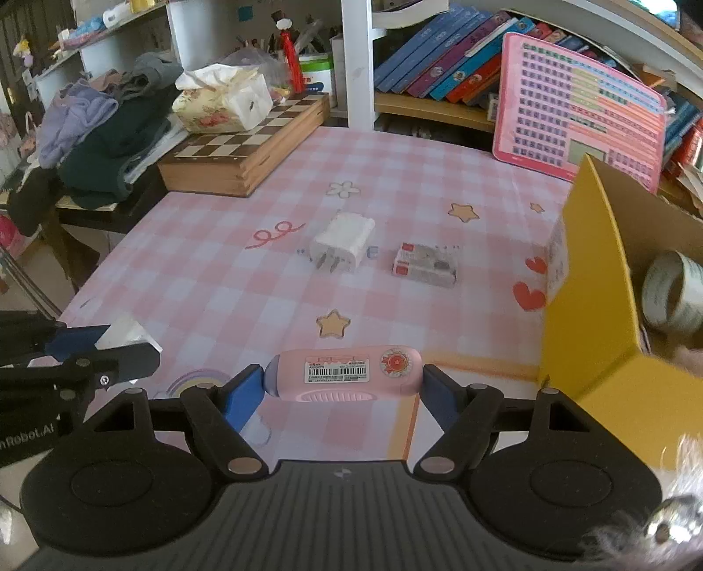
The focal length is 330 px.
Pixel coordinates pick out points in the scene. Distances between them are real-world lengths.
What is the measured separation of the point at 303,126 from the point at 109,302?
37.0cm

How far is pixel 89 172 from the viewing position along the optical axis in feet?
1.224

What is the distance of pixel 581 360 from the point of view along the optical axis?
15.0 centimetres

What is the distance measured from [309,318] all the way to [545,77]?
48.5 centimetres

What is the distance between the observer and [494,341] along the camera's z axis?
9.41 inches

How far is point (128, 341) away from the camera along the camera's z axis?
0.143 m

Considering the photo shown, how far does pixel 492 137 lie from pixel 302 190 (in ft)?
1.205

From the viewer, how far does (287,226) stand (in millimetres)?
339

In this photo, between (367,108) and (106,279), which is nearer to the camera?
(106,279)

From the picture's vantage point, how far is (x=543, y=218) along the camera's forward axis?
0.337 m

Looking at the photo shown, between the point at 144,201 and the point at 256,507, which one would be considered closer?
the point at 256,507

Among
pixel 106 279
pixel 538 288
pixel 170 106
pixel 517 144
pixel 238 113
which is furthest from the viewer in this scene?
pixel 170 106

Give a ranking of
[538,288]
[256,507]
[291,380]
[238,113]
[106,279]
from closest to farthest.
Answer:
[256,507]
[291,380]
[538,288]
[106,279]
[238,113]

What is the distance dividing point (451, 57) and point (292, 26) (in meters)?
0.317

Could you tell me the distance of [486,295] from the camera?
269mm

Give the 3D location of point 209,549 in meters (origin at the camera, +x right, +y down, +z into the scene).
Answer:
(-0.019, 0.036, 0.033)

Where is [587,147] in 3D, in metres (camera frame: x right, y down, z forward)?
(0.383, -0.224, 0.363)

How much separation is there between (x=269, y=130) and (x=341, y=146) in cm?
11.2

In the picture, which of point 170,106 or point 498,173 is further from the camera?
point 170,106

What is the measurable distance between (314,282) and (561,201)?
1.161 ft

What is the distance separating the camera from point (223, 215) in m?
0.360

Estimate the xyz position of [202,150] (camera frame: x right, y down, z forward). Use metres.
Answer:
(-0.182, -0.187, 0.378)

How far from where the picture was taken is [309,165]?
0.423 m
